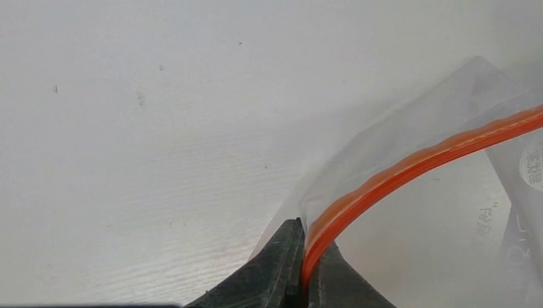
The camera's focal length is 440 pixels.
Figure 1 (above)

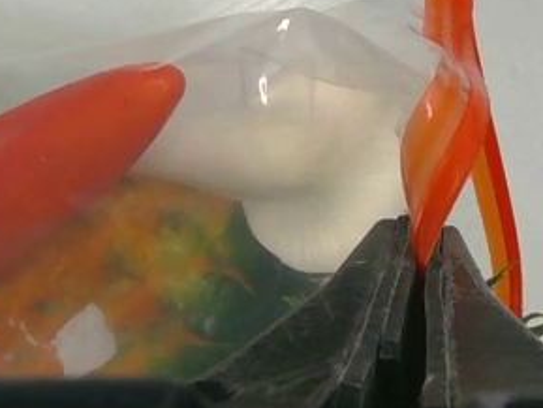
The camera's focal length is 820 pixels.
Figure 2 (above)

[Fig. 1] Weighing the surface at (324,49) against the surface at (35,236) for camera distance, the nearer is the surface at (35,236).
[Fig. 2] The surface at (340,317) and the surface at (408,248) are 1.2 inches apart.
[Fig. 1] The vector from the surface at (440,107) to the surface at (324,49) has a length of 4.9 inches.
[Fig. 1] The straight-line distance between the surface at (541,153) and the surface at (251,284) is 15.6 inches.
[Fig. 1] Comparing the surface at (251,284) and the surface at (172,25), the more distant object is the surface at (172,25).
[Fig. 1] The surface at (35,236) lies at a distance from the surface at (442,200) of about 13.4 inches.
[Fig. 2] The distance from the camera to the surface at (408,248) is 5.0 inches.
